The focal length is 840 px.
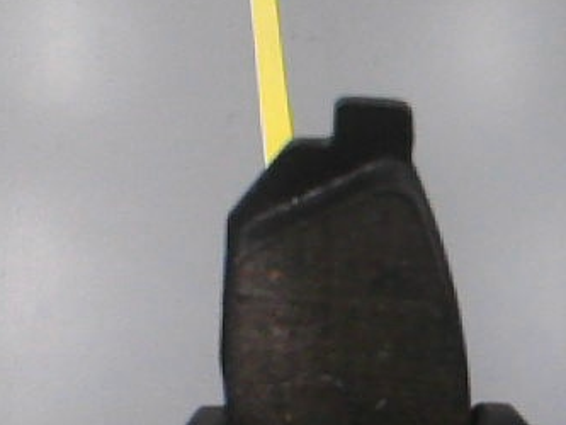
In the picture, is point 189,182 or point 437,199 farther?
point 189,182

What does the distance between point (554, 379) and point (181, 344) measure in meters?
0.580

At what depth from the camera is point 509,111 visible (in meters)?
1.691

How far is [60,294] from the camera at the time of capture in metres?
1.312

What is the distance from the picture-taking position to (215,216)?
4.475ft

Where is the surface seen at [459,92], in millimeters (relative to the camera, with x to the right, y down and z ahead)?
(364, -248, 1720)

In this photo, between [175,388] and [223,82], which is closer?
[175,388]

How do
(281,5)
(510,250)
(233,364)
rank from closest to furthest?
(233,364) < (510,250) < (281,5)

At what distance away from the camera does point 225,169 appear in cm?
151.0

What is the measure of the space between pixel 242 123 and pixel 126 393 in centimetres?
59.3

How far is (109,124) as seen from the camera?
1.567 meters

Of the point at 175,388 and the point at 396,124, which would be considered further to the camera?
the point at 175,388

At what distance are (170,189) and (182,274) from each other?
18.7 centimetres

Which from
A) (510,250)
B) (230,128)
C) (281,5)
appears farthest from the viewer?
(281,5)

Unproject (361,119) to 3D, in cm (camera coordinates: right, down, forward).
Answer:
(1.1, -1.3, 11.5)

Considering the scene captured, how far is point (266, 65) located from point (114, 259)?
1.847 ft

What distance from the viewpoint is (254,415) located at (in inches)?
4.48

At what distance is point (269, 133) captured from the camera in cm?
157.7

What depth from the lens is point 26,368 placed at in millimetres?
1224

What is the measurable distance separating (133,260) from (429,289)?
1277 mm

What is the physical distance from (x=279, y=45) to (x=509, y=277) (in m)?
0.708

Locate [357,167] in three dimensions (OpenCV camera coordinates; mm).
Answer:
(10, -6, 116)

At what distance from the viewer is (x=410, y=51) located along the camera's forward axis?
1794 millimetres
